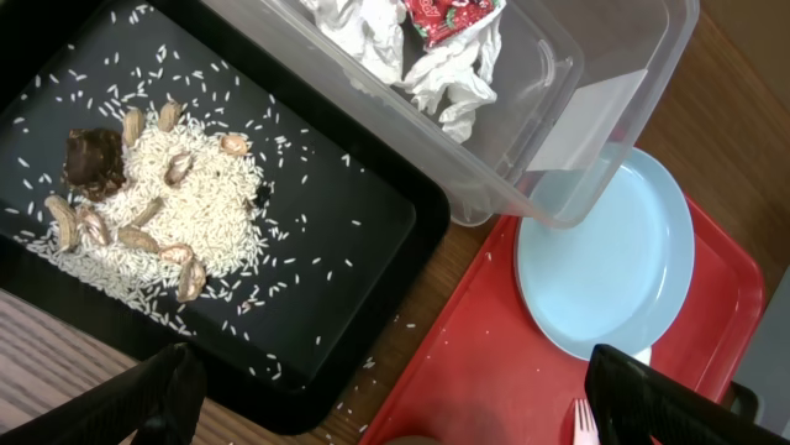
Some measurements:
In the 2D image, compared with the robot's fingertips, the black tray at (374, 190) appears higher.
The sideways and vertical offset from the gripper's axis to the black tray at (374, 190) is 1.5 cm left and 3.7 cm down.
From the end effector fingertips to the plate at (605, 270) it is 32.0 cm.
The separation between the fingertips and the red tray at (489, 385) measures 26.2 cm.
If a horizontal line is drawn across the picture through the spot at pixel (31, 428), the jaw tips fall above it.
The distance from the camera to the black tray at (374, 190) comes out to 29.7 cm.
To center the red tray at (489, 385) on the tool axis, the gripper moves 7.7 cm right and 18.9 cm down.
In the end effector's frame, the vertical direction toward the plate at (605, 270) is down.
